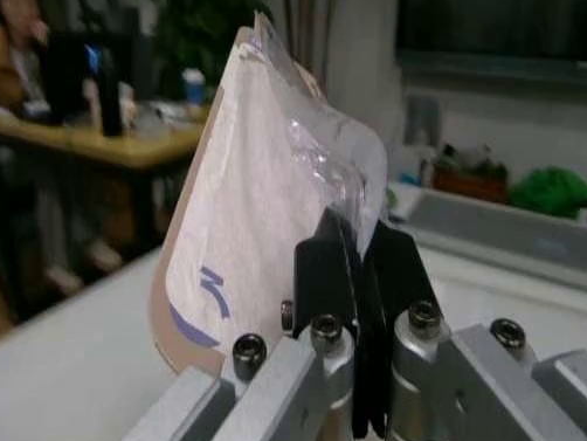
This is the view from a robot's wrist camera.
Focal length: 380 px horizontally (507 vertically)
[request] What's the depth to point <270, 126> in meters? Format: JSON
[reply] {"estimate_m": 0.16}
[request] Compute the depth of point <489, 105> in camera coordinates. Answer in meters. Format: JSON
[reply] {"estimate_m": 2.14}
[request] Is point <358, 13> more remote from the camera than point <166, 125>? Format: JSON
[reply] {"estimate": true}
